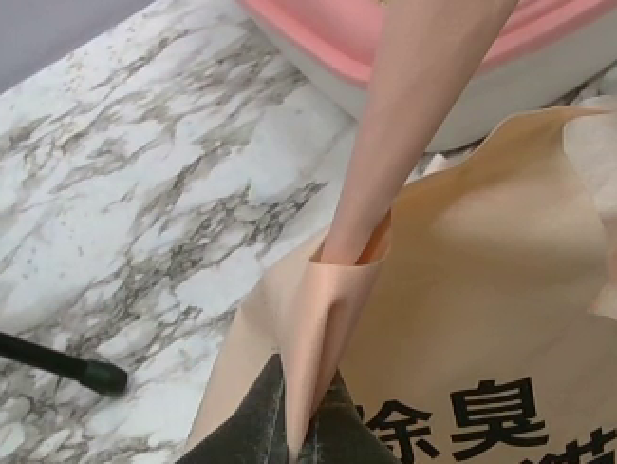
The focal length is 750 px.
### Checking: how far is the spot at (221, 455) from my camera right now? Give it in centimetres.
9.4 centimeters

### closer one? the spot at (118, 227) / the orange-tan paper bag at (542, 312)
the orange-tan paper bag at (542, 312)

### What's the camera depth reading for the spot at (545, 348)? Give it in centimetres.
16.3 centimeters

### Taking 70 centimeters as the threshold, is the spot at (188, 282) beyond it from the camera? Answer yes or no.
no

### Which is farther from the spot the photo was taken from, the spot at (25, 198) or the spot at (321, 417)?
the spot at (25, 198)

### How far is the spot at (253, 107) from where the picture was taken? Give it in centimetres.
58.5 centimeters

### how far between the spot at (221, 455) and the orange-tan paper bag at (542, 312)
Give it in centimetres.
8.9 centimeters

